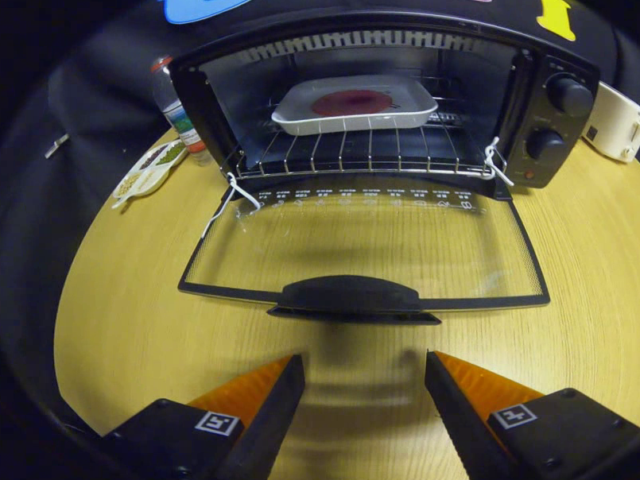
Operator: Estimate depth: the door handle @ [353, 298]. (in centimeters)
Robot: ~16.6 cm
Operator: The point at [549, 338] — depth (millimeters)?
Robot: ~120 mm
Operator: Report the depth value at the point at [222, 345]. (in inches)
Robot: ~7.2 in
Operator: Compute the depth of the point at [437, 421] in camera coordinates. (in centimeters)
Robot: ~11.3 cm
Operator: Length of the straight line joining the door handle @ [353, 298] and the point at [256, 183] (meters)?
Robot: ~0.158 m
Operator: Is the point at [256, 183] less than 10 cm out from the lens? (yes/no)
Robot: no
